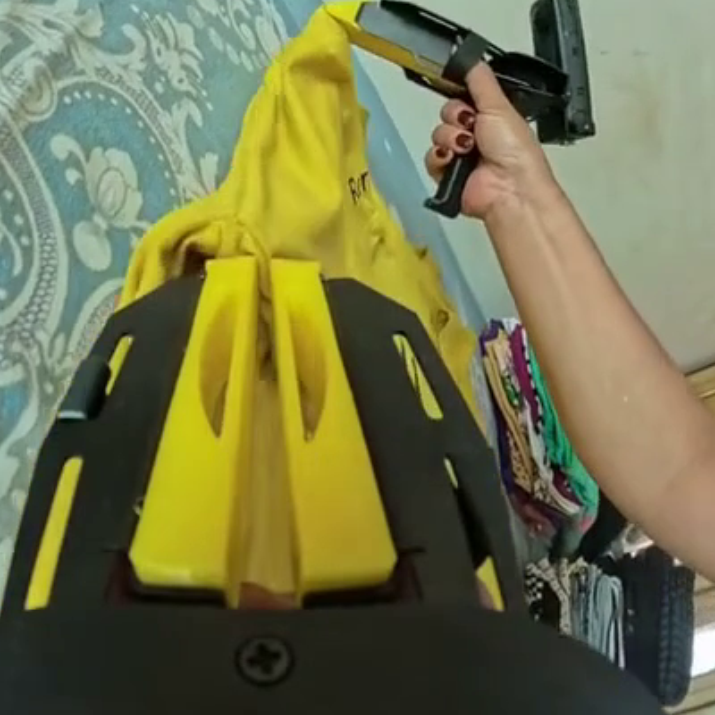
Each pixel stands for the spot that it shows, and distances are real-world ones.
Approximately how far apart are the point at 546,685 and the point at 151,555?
54 mm

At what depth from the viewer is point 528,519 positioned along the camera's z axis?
50.02 inches

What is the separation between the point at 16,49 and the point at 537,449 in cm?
122.6

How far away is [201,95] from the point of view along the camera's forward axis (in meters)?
0.35

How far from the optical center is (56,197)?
0.20m

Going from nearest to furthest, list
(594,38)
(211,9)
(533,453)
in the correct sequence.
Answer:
(211,9) < (594,38) < (533,453)

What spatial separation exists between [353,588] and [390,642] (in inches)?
0.55

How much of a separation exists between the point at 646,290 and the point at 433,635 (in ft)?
5.83

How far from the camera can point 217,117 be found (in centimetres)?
36.2

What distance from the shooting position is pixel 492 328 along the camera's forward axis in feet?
4.53

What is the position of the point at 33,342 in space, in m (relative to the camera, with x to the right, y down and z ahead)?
(-0.130, -0.003, 0.176)

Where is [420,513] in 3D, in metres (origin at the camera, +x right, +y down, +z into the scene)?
(0.010, 0.024, 0.076)

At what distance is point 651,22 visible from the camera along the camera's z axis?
2.871 feet

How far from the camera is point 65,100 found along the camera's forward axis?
212mm

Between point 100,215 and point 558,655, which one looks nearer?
point 558,655

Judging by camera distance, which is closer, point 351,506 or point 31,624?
point 31,624

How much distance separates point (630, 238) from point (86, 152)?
1.51 metres

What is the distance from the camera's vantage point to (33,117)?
0.19 meters

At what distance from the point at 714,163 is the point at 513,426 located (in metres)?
0.91

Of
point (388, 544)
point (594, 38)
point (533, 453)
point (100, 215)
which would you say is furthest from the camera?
point (533, 453)

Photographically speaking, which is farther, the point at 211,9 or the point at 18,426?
the point at 211,9

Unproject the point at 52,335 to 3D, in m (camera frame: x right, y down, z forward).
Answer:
(-0.129, -0.007, 0.188)

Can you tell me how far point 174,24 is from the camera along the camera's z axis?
329mm
